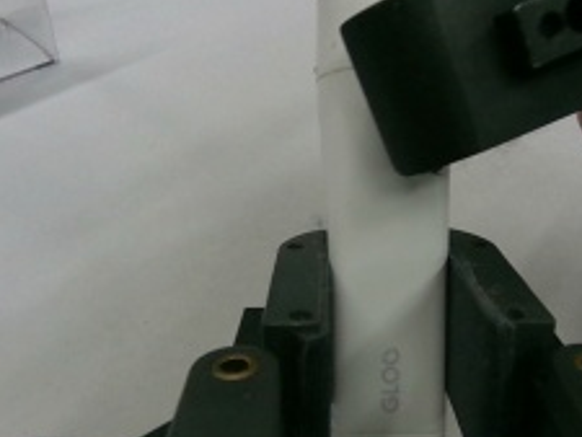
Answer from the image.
From this vantage point, how far off is the point at column 552, row 151? Use cm.
Roughly 27.0 centimetres from the viewpoint.
In terms of distance from the camera, by what margin does the point at column 3, row 332 exceed the point at column 552, row 386? Use cm.
11.9 centimetres.
closest to cam between the point at column 81, row 435 and the point at column 409, row 84?
I'd say the point at column 409, row 84.
